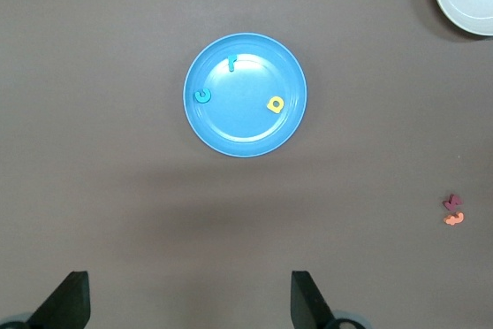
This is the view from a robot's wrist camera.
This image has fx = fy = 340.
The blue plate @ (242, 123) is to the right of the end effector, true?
Yes
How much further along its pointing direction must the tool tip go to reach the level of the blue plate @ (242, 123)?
41.9 cm
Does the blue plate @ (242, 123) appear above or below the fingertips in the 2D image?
Above
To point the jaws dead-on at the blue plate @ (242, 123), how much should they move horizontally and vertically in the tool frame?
Right by 5.9 cm, up by 6.8 cm
